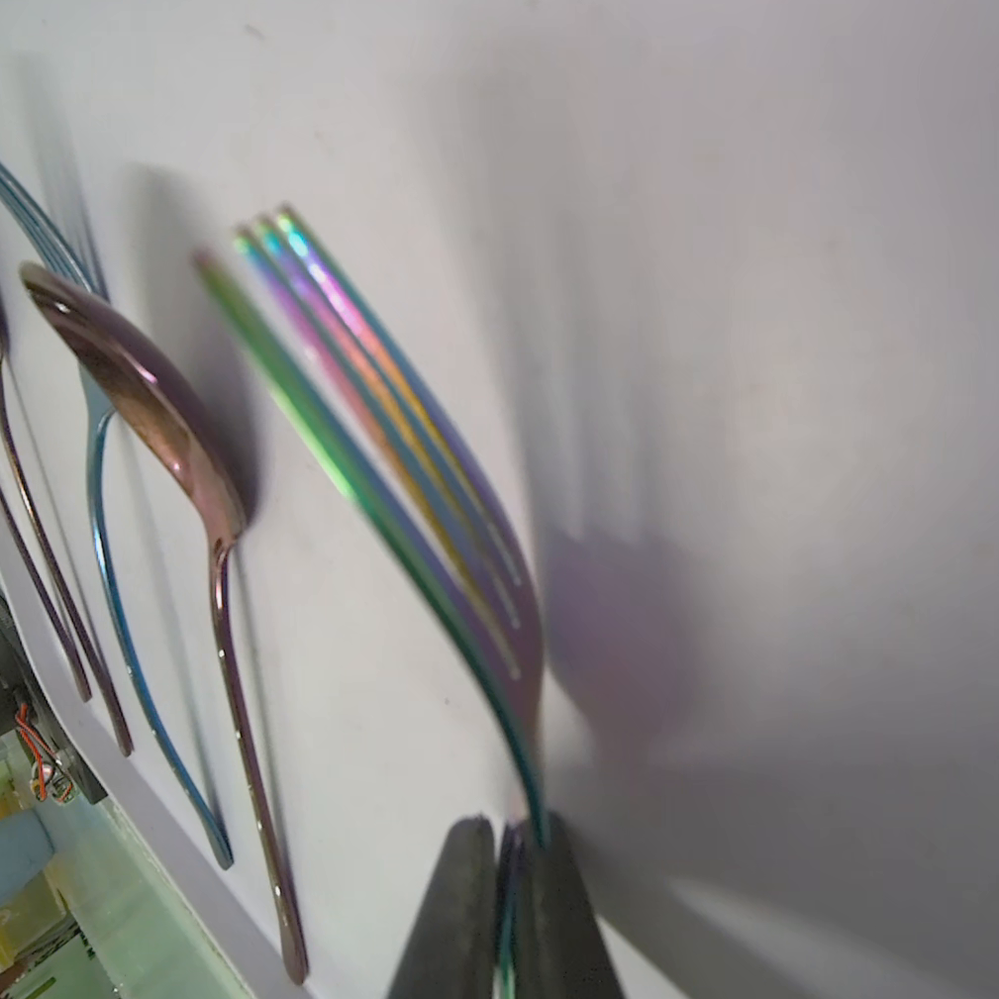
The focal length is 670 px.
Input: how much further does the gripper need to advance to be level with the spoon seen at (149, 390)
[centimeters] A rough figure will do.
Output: Approximately 3 cm.
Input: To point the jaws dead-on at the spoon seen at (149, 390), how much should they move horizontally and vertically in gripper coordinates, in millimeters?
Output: Left: 57 mm, up: 53 mm.
